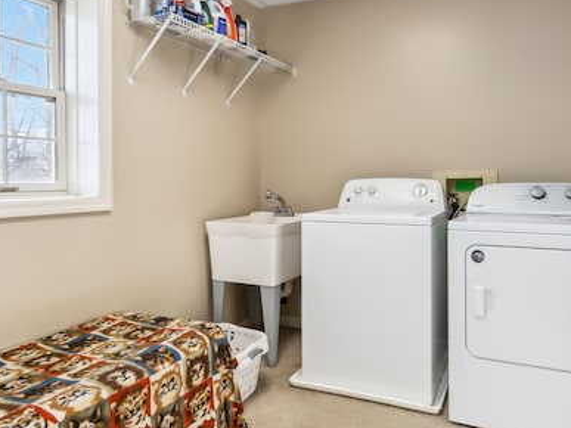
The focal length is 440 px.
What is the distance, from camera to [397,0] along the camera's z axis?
278cm

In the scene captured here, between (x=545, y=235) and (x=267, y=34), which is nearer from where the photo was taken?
(x=545, y=235)

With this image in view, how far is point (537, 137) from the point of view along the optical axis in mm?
2418

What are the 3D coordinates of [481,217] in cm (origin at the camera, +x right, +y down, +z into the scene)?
(95, 2, 204)

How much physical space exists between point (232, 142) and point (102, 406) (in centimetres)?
199

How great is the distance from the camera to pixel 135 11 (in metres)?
2.24

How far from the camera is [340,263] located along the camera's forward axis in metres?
2.20

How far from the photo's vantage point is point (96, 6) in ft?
6.98

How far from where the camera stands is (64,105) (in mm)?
2197

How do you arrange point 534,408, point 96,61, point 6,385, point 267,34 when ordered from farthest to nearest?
point 267,34, point 96,61, point 534,408, point 6,385

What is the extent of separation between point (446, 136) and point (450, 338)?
1330mm

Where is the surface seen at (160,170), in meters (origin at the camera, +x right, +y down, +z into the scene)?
(-0.68, -0.24, 2.48)

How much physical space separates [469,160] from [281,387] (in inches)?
67.5

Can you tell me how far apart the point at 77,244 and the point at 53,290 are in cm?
21

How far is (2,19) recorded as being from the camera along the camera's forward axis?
1.97m

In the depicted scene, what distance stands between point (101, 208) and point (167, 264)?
532 mm

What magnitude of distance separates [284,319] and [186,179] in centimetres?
132

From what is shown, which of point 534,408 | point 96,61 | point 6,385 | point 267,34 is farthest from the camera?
point 267,34

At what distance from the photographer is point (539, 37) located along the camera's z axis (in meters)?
2.39

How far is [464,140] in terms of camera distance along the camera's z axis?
8.62ft

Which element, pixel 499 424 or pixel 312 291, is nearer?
pixel 499 424

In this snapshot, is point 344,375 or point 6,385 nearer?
point 6,385

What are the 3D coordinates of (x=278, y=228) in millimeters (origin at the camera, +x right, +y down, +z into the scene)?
(-33, 75, 2467)
